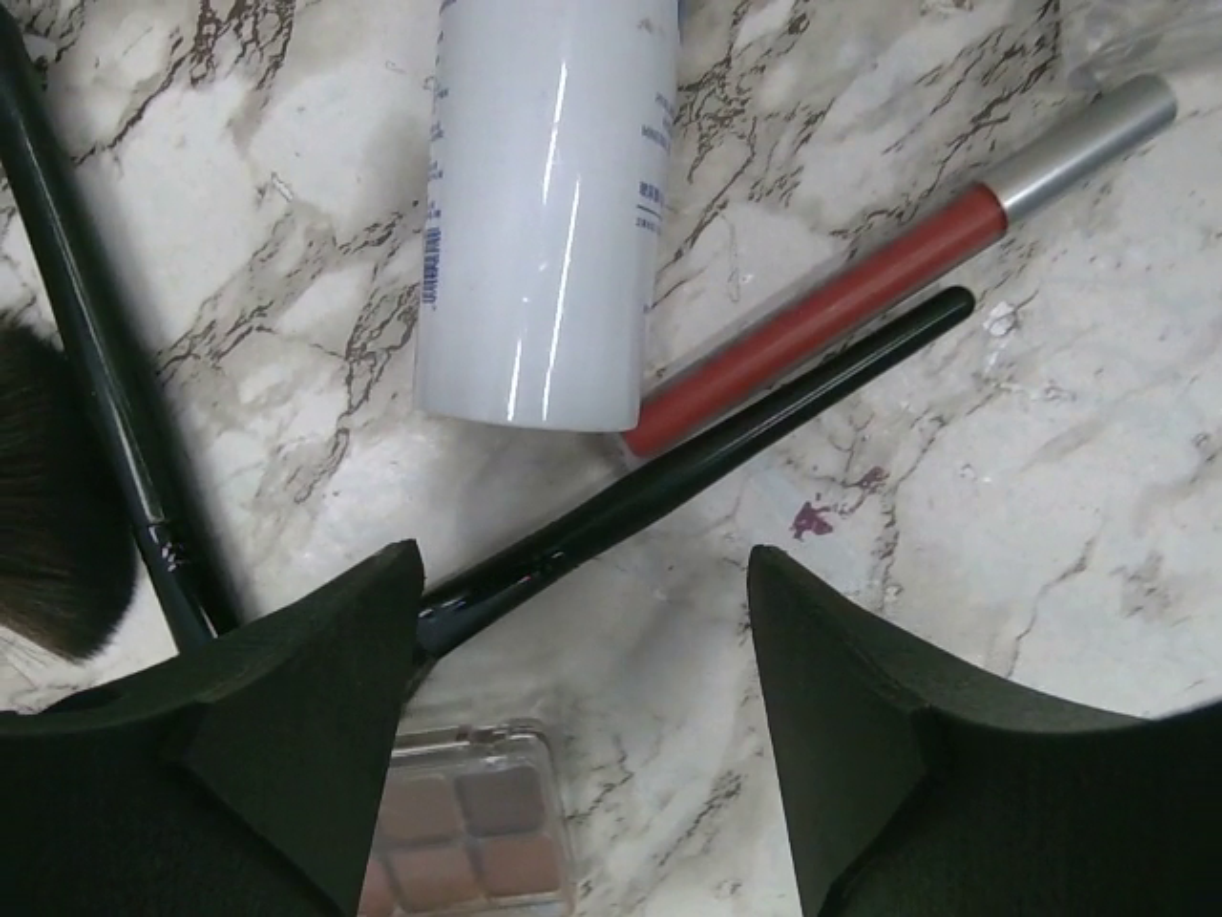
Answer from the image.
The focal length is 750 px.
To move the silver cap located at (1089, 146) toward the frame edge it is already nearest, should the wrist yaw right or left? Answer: left
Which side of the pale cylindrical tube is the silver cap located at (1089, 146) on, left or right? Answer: right
